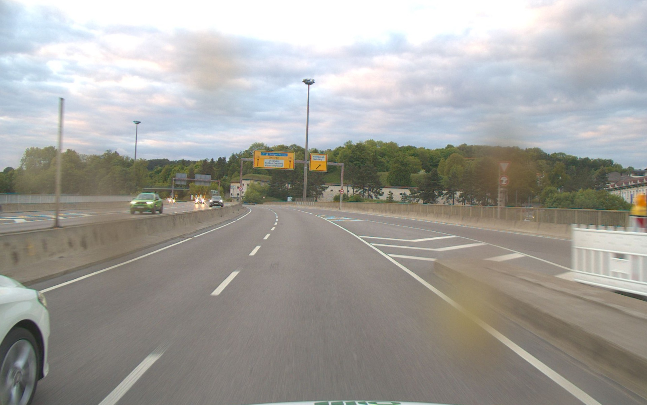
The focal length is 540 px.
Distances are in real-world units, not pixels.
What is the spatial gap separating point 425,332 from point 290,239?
1467 cm

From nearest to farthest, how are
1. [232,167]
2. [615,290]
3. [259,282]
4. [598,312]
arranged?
1. [598,312]
2. [615,290]
3. [259,282]
4. [232,167]

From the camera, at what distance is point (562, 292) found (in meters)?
7.55

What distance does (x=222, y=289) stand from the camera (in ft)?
30.6

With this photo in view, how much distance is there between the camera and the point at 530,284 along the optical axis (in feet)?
27.0

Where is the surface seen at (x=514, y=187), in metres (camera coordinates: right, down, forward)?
(10.68, -0.66, 31.26)

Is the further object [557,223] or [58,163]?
[557,223]

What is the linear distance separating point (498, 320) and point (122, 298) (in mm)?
5549

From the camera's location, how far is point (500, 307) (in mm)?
7801

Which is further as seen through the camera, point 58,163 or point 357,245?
point 357,245

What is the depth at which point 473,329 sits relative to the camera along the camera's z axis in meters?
6.70

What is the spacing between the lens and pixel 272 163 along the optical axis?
252ft

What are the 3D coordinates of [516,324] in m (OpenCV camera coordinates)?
(2.37, 1.50, 6.86)

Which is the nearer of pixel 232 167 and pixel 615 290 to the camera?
pixel 615 290

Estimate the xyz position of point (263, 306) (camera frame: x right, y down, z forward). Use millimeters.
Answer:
(-948, 1490, 7935)

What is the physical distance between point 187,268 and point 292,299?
4467 mm

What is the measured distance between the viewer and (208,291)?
9216 mm

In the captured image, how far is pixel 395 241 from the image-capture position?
2039 cm

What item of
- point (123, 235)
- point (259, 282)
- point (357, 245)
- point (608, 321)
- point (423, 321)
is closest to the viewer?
point (608, 321)

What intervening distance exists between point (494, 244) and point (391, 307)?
40.4 feet

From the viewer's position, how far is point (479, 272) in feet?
31.3

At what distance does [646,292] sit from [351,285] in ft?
15.4

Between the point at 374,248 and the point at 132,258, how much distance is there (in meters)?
7.34
